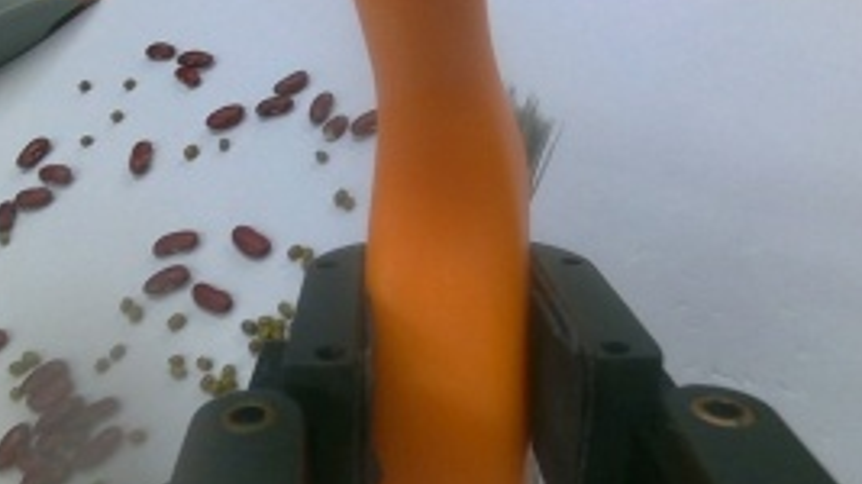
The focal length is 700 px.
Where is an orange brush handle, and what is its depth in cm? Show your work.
Location: (447, 211)
Opposite edges: (368, 264), (525, 254)
Size in pixels = sqrt((525 - 368)^2 + (264 - 254)^2) = 157 px
Actual size: about 2.1 cm
Distance = focal length * actual size / size in pixels = 700 * 2.1 / 157 = 9.4 cm
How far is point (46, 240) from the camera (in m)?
0.265
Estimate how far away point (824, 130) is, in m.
0.226
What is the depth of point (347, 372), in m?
0.075
